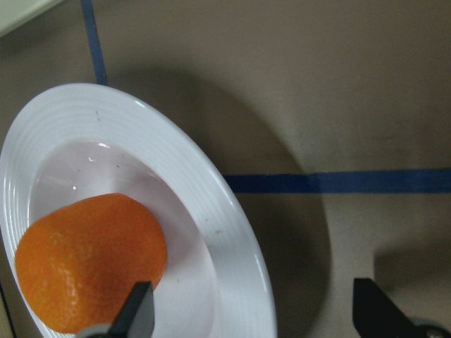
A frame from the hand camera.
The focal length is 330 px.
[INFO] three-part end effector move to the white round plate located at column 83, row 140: left: 9.4cm, then up: 7.1cm, then forward: 3.6cm
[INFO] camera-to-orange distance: 15.3cm
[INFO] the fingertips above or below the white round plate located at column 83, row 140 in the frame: below
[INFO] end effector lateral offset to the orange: left: 8.0cm
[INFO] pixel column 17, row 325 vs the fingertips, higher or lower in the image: lower
